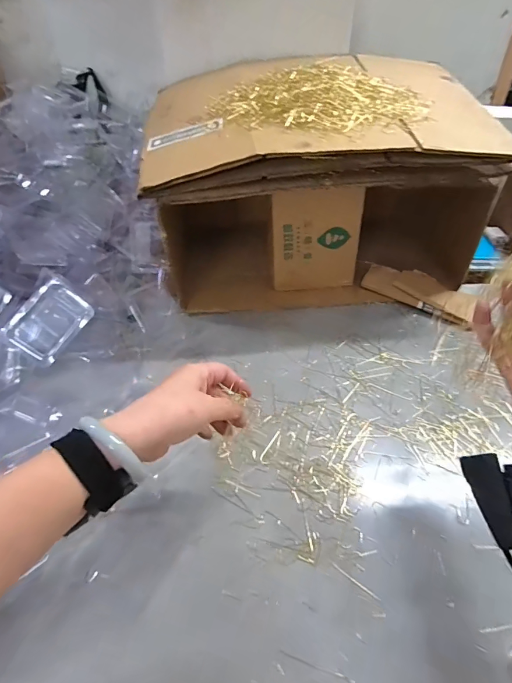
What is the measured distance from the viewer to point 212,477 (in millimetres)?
478

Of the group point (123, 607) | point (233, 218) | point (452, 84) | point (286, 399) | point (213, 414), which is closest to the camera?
point (213, 414)

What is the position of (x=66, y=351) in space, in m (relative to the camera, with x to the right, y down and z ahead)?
(-0.276, 0.014, 0.582)

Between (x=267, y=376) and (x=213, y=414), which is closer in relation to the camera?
(x=213, y=414)

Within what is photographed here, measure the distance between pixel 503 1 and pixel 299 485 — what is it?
1.036 meters

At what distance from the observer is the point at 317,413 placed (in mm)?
542

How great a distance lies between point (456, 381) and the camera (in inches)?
22.84

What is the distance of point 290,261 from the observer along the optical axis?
68.7 cm

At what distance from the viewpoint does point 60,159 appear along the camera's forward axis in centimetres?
66.7

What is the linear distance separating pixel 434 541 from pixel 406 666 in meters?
0.115

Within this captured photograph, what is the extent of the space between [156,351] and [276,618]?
15.45 inches

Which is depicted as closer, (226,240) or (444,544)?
(444,544)

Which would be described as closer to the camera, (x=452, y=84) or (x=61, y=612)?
(x=61, y=612)

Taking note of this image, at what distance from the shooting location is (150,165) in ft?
1.799

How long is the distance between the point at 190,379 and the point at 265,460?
0.190 m

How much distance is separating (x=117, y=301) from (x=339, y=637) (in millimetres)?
517

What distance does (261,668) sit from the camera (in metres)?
0.363

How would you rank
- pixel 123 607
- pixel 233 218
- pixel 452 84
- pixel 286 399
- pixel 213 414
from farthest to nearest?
pixel 233 218 → pixel 452 84 → pixel 286 399 → pixel 123 607 → pixel 213 414

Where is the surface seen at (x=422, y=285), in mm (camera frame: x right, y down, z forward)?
(298, -101, 701)

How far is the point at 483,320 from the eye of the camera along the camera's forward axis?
0.365 meters

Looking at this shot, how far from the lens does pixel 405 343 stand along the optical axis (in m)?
0.638

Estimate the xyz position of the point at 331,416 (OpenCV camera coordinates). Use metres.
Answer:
(0.102, 0.100, 0.539)

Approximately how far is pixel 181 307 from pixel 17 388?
267 mm
